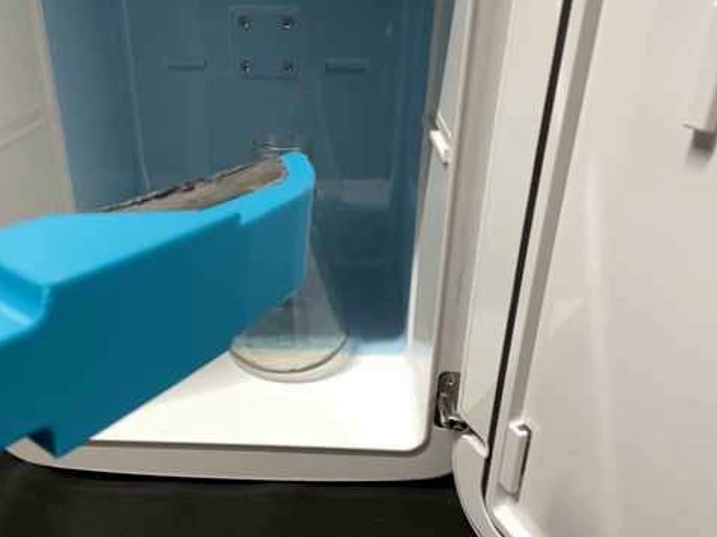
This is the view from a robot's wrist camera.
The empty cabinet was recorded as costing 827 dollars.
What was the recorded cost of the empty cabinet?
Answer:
827 dollars
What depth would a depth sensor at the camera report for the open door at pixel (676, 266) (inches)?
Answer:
It's roughly 8.4 in from the lens.
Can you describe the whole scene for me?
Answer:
A white cabinet stands open with its door swung to the right, showing blue inner walls and a white base. A clear conical flask sits inside, partly hidden behind a bright blue gripper finger with a worn grey pad. The surface beneath the cabinet is dark.
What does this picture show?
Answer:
A blue gripper finger reaches toward a clear conical flask inside an open white cabinet with a blue interior.
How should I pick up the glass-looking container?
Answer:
Grip it gently but securely around the neck and keep it upright as you lift it out.
